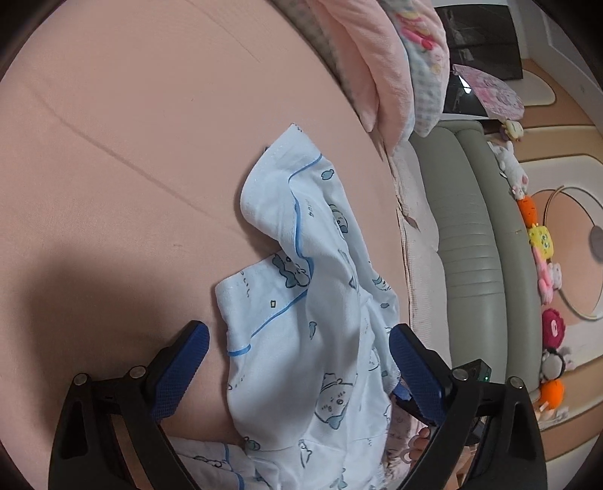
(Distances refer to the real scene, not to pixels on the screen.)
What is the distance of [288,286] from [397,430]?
0.304m

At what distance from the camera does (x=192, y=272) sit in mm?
111

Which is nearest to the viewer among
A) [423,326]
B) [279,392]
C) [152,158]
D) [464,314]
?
[152,158]

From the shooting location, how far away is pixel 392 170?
2.427ft

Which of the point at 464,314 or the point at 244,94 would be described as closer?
the point at 244,94

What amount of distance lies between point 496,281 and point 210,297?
1.136 metres

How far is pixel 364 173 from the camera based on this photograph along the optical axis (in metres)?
0.418

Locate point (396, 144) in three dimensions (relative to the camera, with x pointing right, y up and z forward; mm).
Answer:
(284, 323, 575)

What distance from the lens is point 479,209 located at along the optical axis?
0.901 m

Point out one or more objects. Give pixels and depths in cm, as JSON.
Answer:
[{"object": "grey padded headboard", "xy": [471, 245], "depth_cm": 86.4}, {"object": "light blue printed garment", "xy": [320, 302], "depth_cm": 15.6}, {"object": "pink bed sheet", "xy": [132, 151], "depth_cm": 8.8}]

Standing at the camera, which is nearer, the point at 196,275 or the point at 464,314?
the point at 196,275

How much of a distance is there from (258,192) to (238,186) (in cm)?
1.5

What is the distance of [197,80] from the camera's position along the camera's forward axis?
4.92 inches

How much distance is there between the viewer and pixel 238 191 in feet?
0.484

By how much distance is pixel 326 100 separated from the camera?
345 mm

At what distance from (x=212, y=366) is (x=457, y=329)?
40.52 inches

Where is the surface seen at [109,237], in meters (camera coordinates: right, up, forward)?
(-0.082, 0.008, 0.076)

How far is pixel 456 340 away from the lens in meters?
0.782
